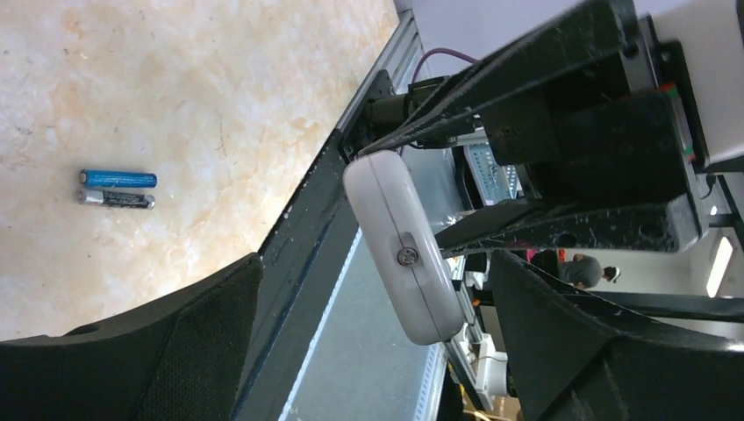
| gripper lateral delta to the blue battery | Left 168 millimetres. |
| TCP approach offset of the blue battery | 77 millimetres. |
